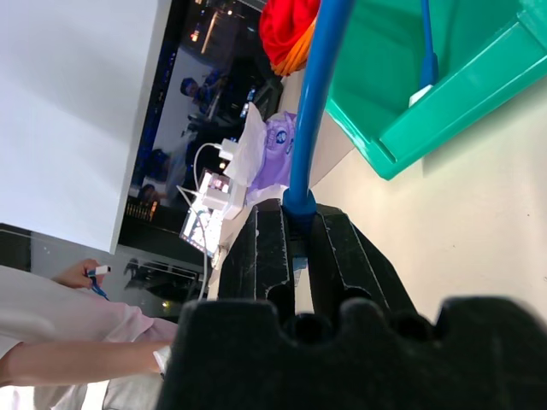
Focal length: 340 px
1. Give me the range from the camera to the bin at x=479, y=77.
6.1 in
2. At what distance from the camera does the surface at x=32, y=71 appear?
30.3 in
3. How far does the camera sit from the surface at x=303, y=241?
3.8 in
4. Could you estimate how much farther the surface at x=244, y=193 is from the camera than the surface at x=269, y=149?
8.4 in
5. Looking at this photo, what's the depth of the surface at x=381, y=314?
2.4 in
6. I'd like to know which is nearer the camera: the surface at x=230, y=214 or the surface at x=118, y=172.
The surface at x=230, y=214
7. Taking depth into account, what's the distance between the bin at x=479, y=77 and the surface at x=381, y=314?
5.7 in
